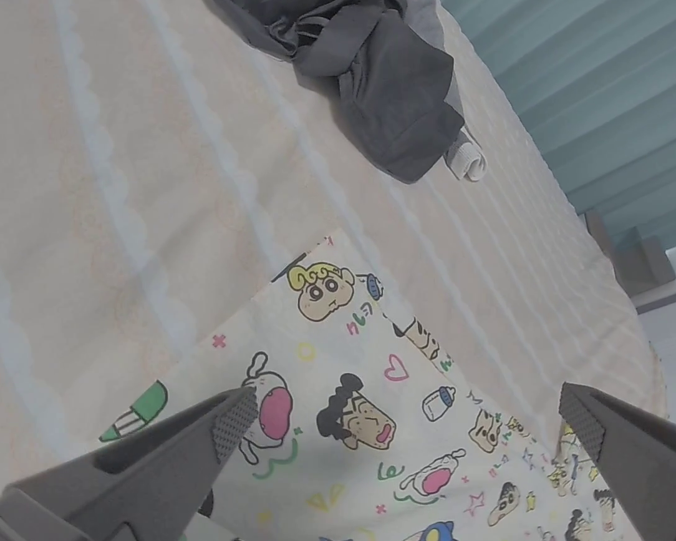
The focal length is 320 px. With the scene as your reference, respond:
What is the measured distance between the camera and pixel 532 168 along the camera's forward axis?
751 mm

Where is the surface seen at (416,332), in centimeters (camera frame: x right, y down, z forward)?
(6.2, 5.1, 25.7)

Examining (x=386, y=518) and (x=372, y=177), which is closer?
(x=386, y=518)

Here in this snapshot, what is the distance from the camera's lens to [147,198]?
0.177 meters

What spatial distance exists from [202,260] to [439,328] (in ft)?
0.682

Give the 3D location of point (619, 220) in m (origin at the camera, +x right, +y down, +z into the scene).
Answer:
(1.303, -0.208, 1.141)

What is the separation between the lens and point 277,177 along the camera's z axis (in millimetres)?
237

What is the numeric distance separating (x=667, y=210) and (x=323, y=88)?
161.0 cm

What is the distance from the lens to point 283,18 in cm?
27.1

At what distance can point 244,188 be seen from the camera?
0.218m

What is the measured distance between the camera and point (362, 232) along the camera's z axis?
0.271m

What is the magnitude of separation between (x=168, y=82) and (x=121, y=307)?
159 mm

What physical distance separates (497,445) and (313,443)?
0.624 ft

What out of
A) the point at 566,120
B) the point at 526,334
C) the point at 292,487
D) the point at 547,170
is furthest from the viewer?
the point at 566,120

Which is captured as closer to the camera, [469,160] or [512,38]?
[469,160]

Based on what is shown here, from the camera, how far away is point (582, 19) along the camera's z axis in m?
0.740

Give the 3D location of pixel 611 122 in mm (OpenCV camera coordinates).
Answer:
(1058, -573, 898)

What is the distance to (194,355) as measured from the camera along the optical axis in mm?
163

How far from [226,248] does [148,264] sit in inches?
1.83

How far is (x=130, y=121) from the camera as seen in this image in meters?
0.181

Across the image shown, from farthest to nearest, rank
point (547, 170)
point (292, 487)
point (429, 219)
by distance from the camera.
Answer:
point (547, 170)
point (429, 219)
point (292, 487)

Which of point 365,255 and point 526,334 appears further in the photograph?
point 526,334

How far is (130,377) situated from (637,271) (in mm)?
1586
